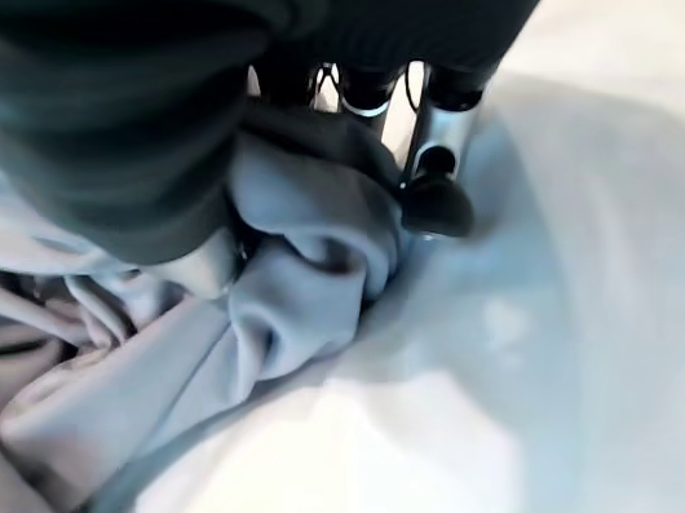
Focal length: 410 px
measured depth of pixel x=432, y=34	0.097 metres.
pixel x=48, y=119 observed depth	0.059 metres.
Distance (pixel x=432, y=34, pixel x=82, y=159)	0.080 metres.
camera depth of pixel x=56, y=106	0.057 metres.
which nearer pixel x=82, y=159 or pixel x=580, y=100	Pixel x=82, y=159.
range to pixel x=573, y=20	0.239 metres.
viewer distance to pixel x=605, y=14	0.233 metres.
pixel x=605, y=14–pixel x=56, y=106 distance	0.276 metres.
